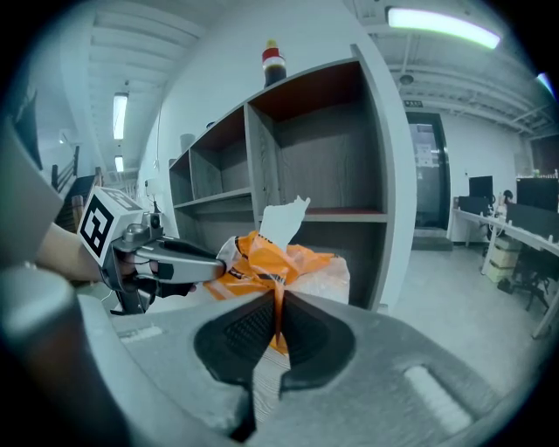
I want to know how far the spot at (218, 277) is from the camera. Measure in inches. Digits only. 5.9
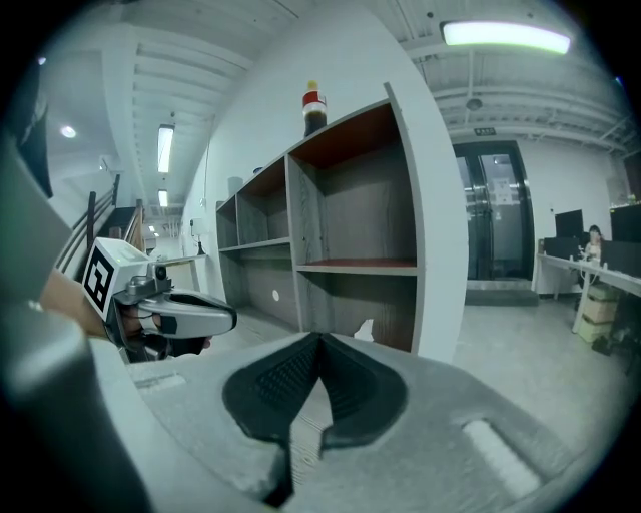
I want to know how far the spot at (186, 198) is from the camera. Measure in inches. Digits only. 91.0
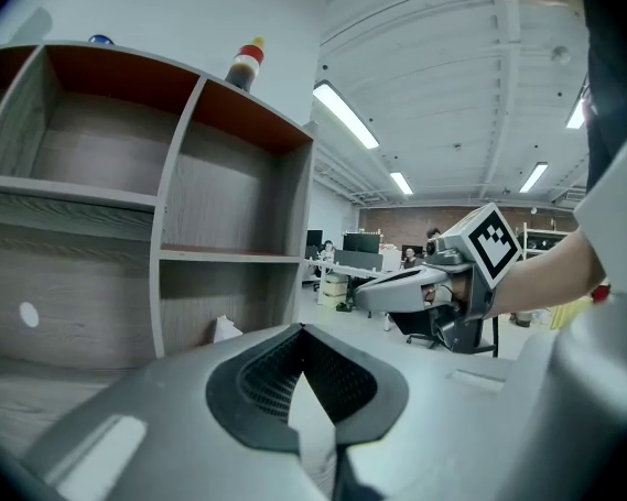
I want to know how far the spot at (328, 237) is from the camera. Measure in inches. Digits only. 176.5
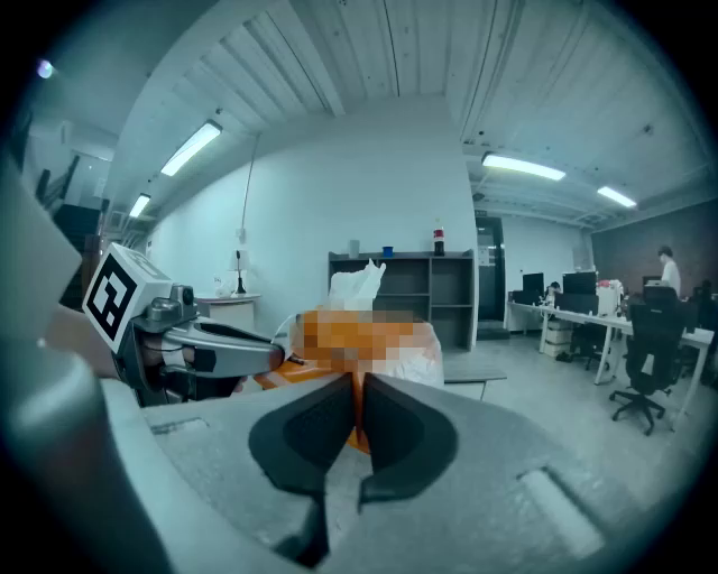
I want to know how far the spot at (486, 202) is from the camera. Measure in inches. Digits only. 112.1
